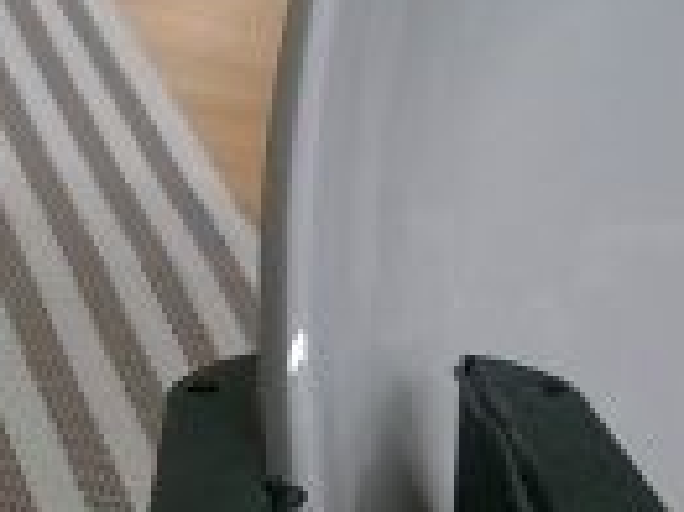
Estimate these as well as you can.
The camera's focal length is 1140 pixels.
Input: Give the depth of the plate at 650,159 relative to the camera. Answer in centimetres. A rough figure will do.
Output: 18 centimetres, roughly.
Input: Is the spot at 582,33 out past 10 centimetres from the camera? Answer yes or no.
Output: yes
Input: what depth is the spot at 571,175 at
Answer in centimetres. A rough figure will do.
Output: The spot at 571,175 sits about 16 centimetres away.
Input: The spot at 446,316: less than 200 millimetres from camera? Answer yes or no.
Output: yes
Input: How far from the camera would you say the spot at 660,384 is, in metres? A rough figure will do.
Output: Approximately 0.16 metres.
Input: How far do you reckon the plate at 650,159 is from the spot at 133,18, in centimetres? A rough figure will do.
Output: Estimated: 29 centimetres.
